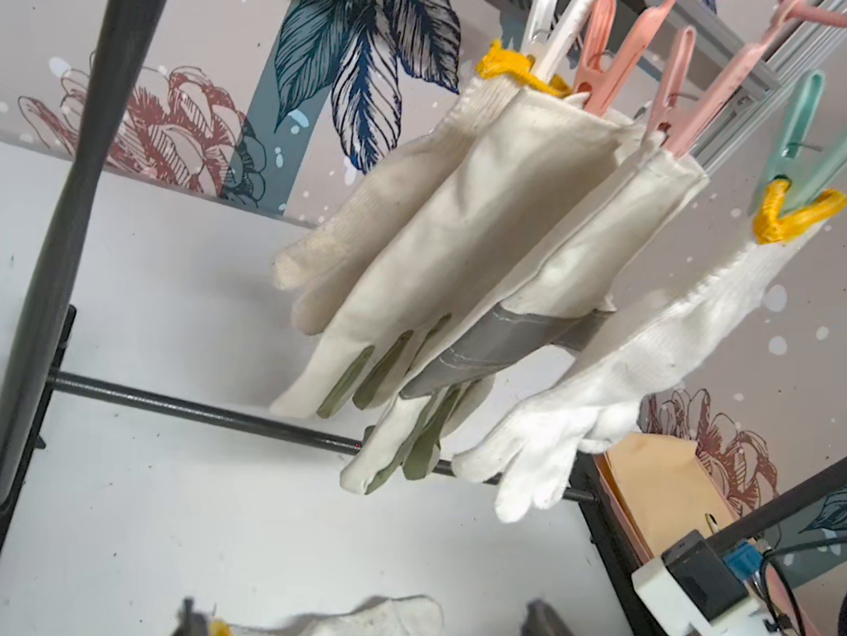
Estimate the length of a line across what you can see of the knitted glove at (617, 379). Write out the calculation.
Physical span ≈ 16.2 cm
Edge pixels: (499, 485), (771, 243)
Span in pixels = √((771 − 499)² + (485 − 243)²) = 364 px
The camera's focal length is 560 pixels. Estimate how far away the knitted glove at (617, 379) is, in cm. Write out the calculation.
Distance = focal length × physical span / span in pixels = 560 × 16.2 / 364 = 24.9 cm
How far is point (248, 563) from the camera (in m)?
0.39
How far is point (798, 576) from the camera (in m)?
0.71
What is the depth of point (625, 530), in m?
0.60
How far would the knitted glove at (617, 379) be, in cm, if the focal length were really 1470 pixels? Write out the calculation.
Distance = focal length × physical span / span in pixels = 1470 × 16.2 / 364 = 65.4 cm
